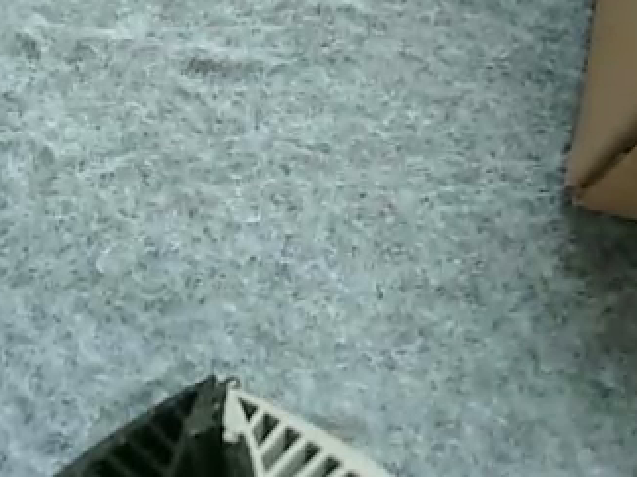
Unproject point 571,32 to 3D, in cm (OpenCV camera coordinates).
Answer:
(5.0, -4.1, 18.2)

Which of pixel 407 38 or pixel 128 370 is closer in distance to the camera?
pixel 128 370

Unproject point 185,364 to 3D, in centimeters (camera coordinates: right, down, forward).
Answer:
(-2.4, 2.3, 15.7)

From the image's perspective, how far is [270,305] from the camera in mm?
161

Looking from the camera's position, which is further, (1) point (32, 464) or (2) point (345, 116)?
(2) point (345, 116)

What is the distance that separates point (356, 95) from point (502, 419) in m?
0.067

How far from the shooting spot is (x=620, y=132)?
144mm

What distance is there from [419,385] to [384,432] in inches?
0.42

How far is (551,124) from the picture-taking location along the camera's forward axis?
0.175 m

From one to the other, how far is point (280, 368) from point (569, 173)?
6.5 centimetres

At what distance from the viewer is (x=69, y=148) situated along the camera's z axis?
169mm

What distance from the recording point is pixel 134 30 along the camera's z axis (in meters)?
0.178

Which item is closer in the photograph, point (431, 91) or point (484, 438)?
point (484, 438)

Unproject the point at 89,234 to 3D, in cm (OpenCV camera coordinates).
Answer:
(-4.3, -0.1, 16.4)

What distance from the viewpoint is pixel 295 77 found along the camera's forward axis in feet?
0.577

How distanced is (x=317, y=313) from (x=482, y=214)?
0.120 feet

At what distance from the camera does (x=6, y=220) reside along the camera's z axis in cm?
16.4

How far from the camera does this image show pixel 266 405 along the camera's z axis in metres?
0.113

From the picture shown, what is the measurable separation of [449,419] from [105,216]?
0.073 meters

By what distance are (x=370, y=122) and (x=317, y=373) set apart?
0.165 feet

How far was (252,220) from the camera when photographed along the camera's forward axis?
16.6 cm
